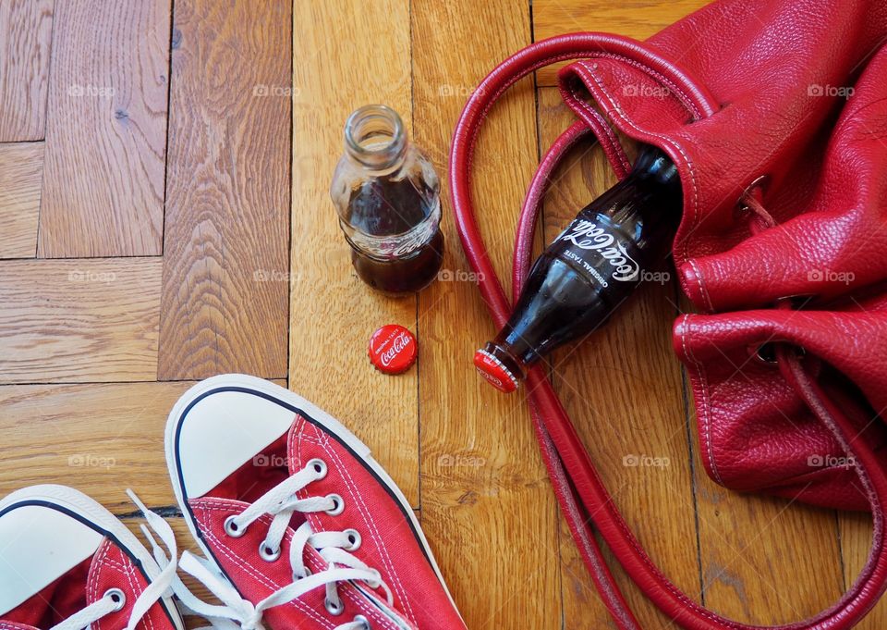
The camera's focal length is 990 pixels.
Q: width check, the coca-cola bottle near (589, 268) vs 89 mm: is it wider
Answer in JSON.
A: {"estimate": false}
